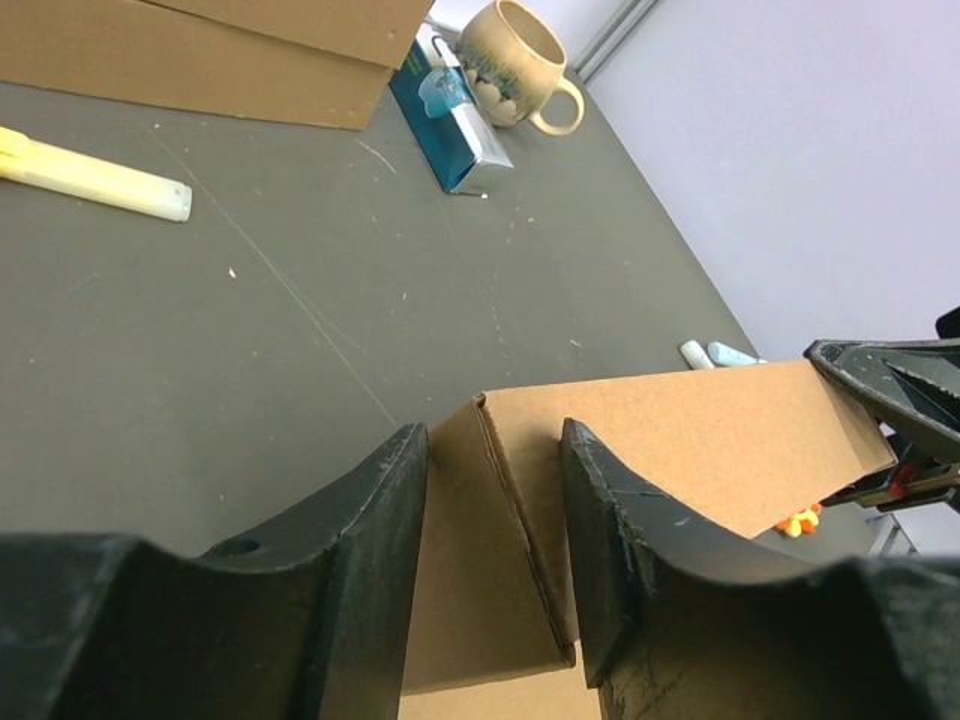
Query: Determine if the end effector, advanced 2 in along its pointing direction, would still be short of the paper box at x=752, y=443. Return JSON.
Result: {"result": false}
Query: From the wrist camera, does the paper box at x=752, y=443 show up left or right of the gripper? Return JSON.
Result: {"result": "right"}
